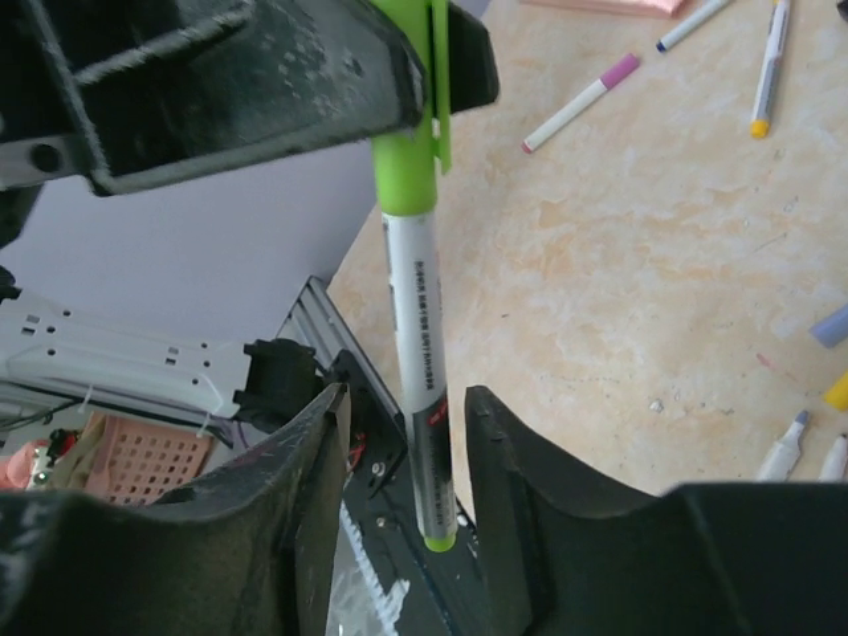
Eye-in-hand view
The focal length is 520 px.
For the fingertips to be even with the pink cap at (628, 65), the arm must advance 14.6 inches.
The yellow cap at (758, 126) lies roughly 12.7 inches from the fingertips.
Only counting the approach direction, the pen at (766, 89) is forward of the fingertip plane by 9.9 inches.
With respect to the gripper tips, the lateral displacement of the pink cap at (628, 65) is 7.1 inches to the right.
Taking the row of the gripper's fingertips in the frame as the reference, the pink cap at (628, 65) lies above it.
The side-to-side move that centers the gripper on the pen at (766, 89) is 9.0 inches to the right.
